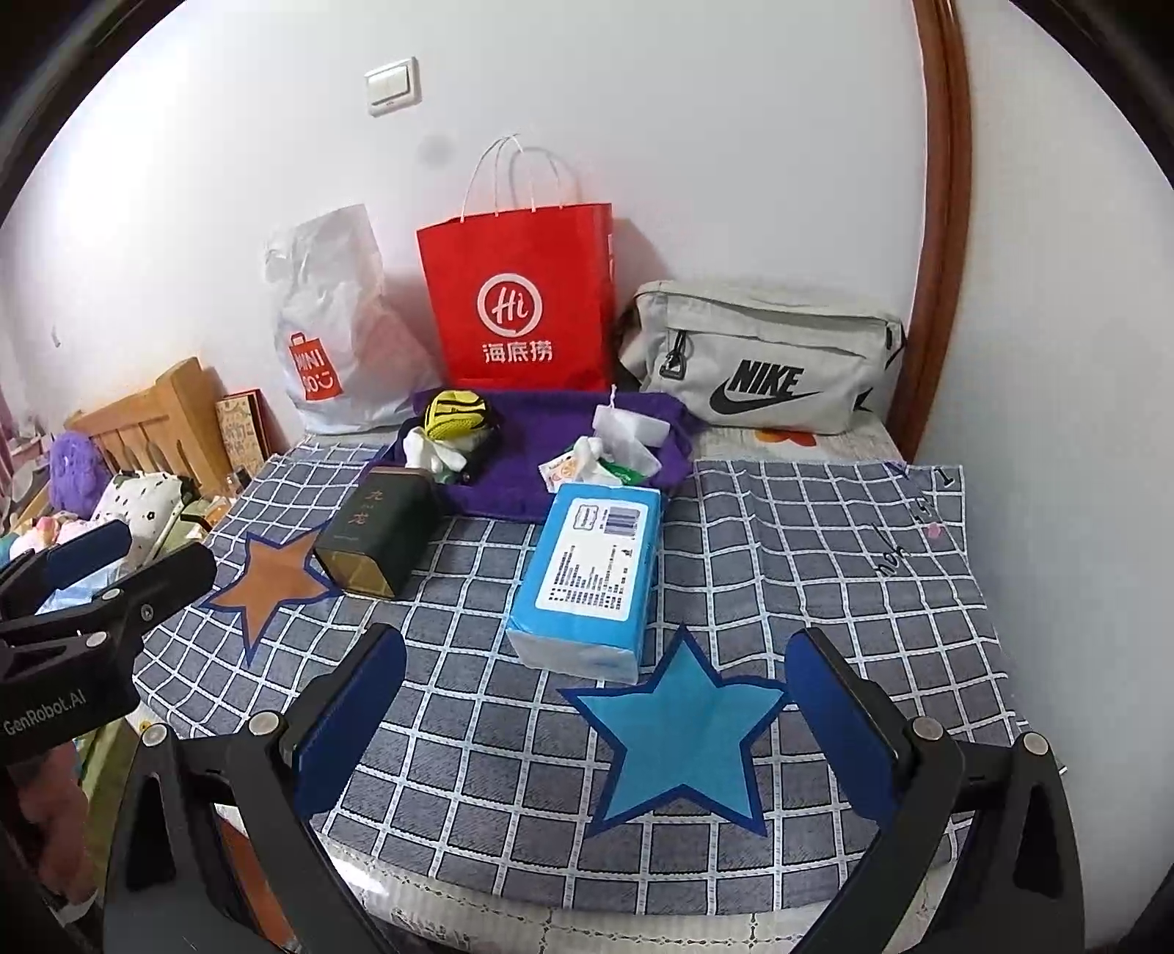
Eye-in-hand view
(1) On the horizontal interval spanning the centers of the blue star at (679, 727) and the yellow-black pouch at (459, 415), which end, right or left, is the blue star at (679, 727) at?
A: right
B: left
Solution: A
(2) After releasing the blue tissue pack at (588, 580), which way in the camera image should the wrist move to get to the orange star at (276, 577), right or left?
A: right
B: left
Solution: B
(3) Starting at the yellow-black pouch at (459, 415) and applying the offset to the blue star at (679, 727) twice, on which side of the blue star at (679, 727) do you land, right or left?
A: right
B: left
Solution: A
